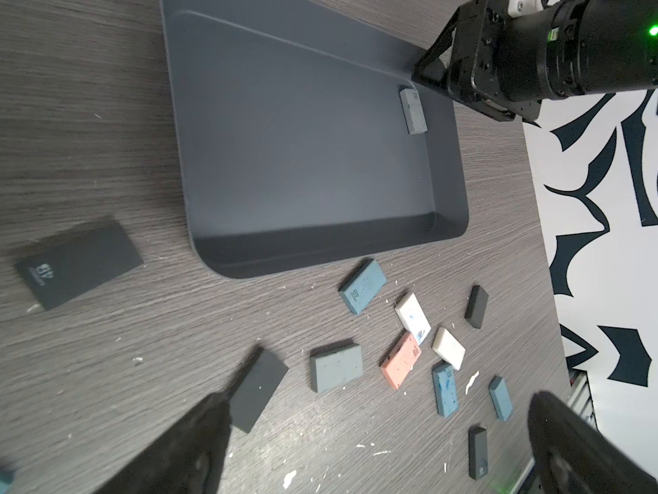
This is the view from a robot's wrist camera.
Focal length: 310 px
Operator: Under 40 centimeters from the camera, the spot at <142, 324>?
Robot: Yes.
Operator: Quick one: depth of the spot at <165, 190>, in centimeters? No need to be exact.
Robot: 22 centimeters.
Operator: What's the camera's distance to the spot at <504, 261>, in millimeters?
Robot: 445 millimeters.
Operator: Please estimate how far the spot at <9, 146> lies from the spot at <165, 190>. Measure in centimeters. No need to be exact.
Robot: 7 centimeters.
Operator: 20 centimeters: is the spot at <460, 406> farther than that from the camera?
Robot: Yes.
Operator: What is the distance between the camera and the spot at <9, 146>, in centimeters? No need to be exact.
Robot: 18 centimeters.
